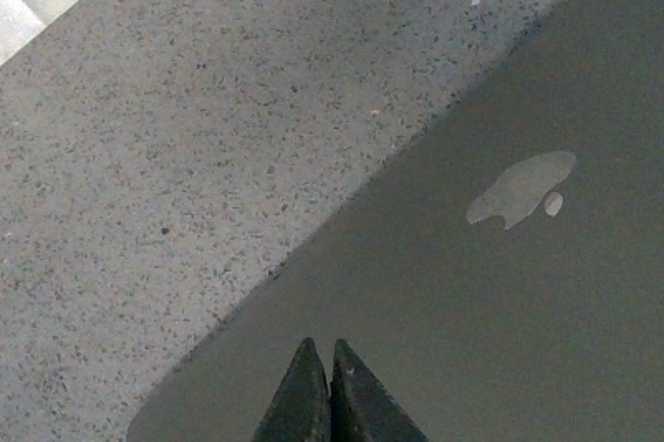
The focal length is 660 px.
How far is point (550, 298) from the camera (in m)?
0.245
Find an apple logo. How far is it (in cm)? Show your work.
Location: (512, 197)
Endpoints: (467, 208), (564, 180)
Span in pixels = sqrt((564 - 467)^2 + (208 - 180)^2) = 101 px
Real span ≈ 3.9 cm
Distance = focal length * real span / span in pixels = 660 * 3.9 / 101 = 25.5 cm
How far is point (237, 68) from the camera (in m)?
0.339
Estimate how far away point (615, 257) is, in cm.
24.3
